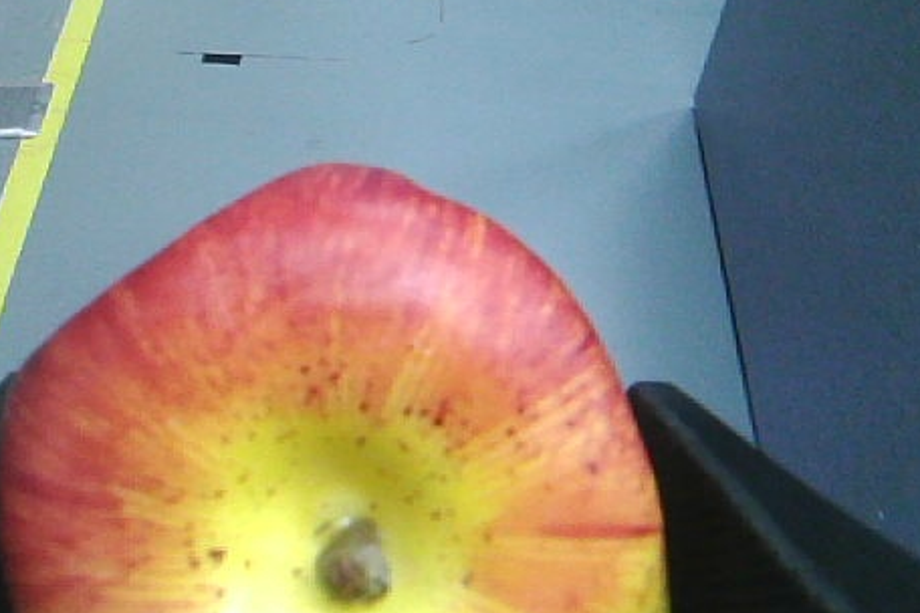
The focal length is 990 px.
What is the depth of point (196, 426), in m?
0.102
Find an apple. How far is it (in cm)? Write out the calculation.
Location: (323, 468)
Endpoints: (3, 440), (640, 440)
Size in pixels = 640 - 3 = 637 px
Real size ≈ 6.9 cm
Depth = focal length * real size / size in pixels = 990 * 6.9 / 637 = 10.7 cm
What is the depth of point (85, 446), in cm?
10.2
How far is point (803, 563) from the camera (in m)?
0.091
